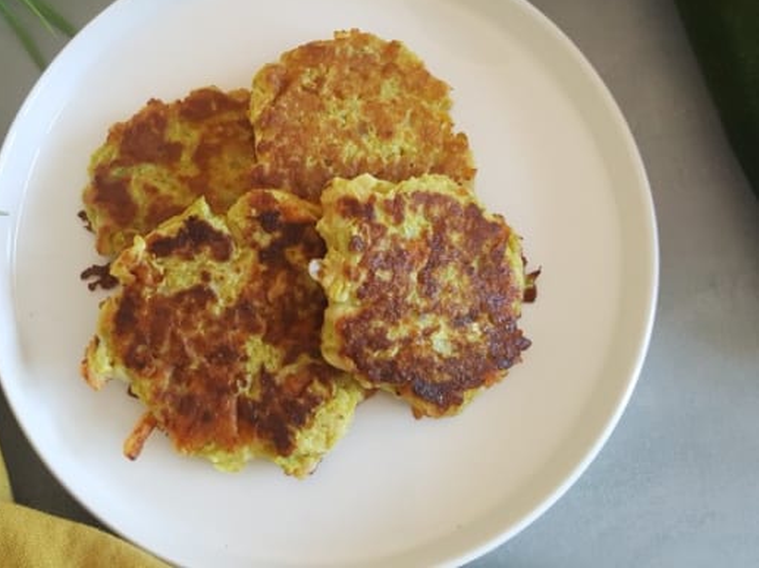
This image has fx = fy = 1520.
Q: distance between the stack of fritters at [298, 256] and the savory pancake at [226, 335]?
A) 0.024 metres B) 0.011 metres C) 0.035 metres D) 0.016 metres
C
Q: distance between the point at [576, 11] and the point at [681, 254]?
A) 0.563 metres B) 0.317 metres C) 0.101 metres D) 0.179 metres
C
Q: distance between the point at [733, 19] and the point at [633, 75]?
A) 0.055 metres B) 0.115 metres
A
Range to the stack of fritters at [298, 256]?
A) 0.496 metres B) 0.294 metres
A
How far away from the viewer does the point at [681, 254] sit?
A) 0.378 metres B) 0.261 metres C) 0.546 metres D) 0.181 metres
C
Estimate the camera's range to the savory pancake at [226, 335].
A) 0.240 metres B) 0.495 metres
B
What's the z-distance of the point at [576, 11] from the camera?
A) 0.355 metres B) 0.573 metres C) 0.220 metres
B
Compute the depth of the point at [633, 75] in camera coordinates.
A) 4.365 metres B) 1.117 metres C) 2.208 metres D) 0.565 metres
D
